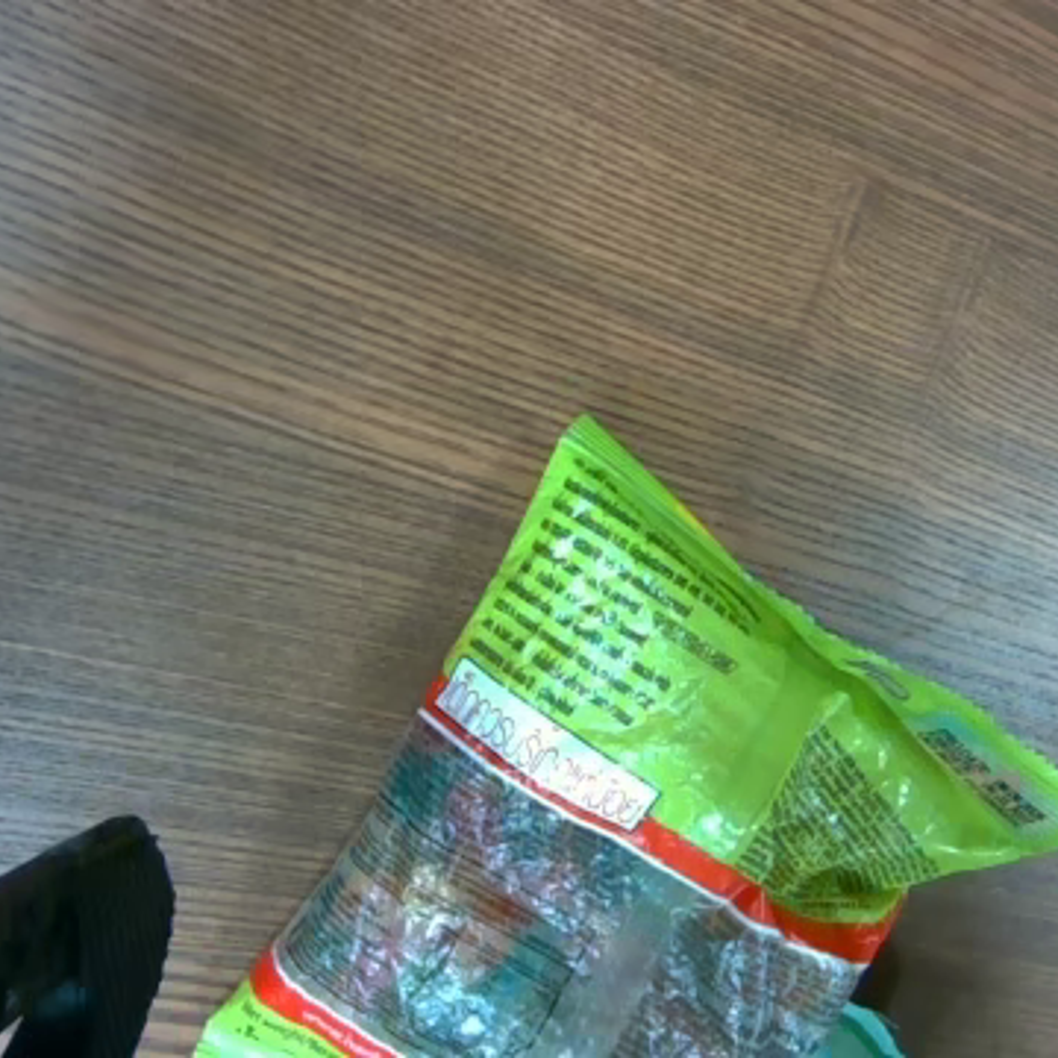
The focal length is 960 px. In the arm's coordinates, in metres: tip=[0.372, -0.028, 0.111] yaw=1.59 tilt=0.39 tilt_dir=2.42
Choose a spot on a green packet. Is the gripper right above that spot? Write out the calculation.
Green packet: at (686, 783)
Where the gripper would land: (502, 603)
Offset right in the image: about 0.032 m
Offset up in the image: about -0.033 m
Image right, in the arm's axes = (cos(yaw), sin(yaw)) = (cos(1.59), sin(1.59)) = (-0.019, 1.000)
Image up, in the arm's axes = (-sin(yaw), cos(yaw)) = (-1.000, -0.019)
Move = offset right * image right + offset up * image up = 0.032 * (-0.019, 1.000) + (-0.033) * (-1.000, -0.019) = (0.032, 0.033) m
Target = tip + move = (0.372, -0.028) + (0.032, 0.033) = (0.404, 0.005) m
Distance to move = sqrt(0.032^2 + 0.033^2) = 0.046 m
Lined up (within 0.02 m)? 0.046 >= 0.02, so no
